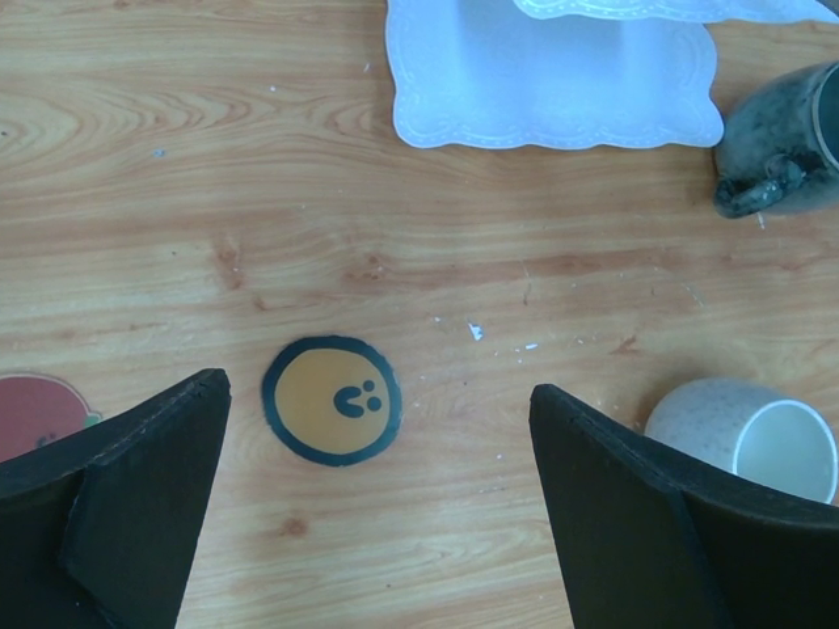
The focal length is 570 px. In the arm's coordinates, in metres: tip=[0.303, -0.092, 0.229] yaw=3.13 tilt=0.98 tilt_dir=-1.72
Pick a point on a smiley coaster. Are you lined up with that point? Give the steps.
Smiley coaster: at (331, 385)
Going straight down, the gripper lands at: (313, 380)
Offset right in the picture: about 0.011 m
Offset up in the picture: about -0.004 m
Picture right, in the arm's axes = (cos(yaw), sin(yaw)) = (cos(3.13), sin(3.13)) = (-1.000, 0.012)
Picture up, in the arm's axes = (-sin(yaw), cos(yaw)) = (-0.012, -1.000)
Move = offset right * picture right + offset up * picture up = 0.011 * (-1.000, 0.012) + (-0.004) * (-0.012, -1.000) = (-0.011, 0.004) m
Goal = tip + move = (0.303, -0.092) + (-0.011, 0.004) = (0.292, -0.088) m
Length of the move = sqrt((-0.011)^2 + 0.004^2) = 0.012 m
Lined up (within 0.02 m)? 0.012 < 0.02, so yes
